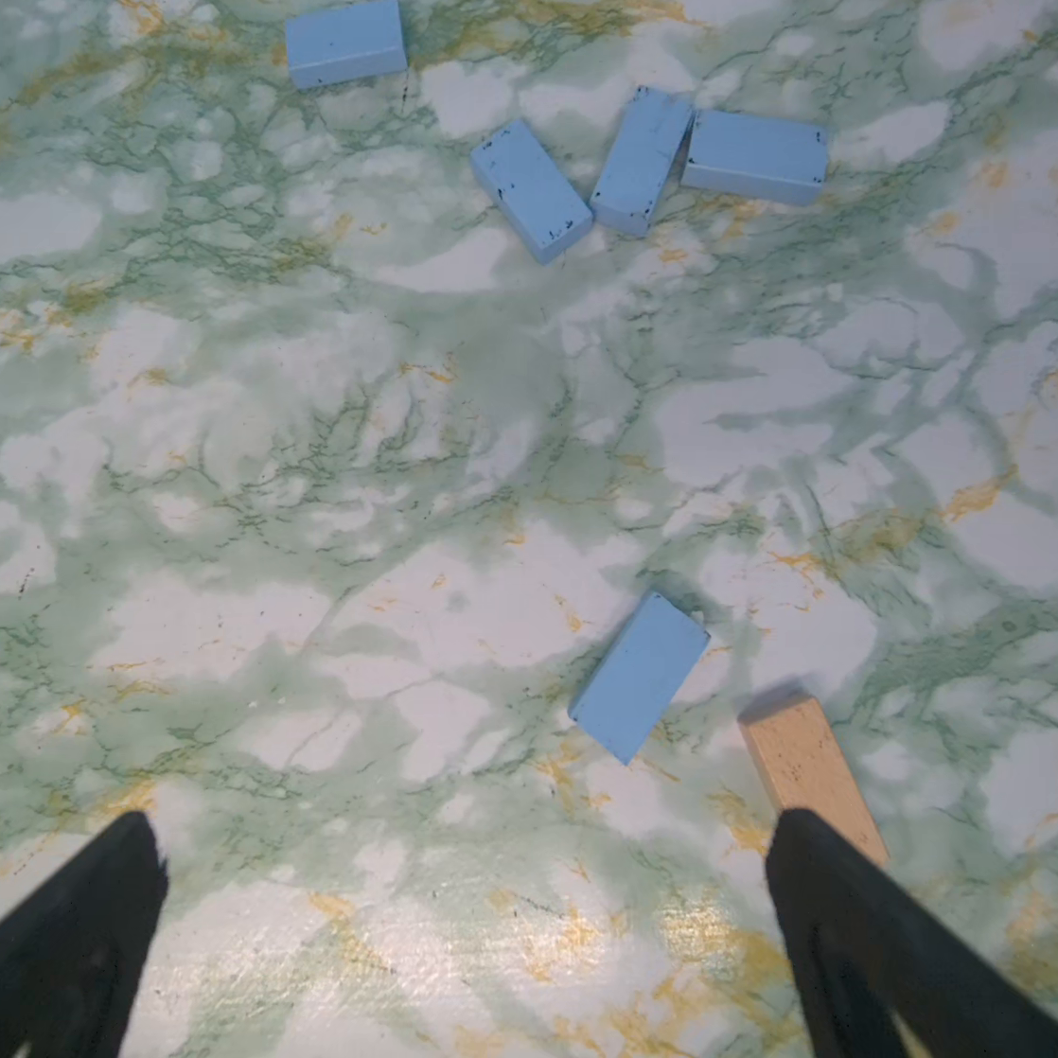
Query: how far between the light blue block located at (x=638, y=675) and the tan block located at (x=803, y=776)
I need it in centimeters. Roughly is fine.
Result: 7 cm
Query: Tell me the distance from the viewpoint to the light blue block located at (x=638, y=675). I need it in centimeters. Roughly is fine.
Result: 26 cm
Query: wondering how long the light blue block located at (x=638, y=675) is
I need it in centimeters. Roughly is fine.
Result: 6 cm
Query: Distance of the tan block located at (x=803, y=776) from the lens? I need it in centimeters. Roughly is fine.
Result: 25 cm
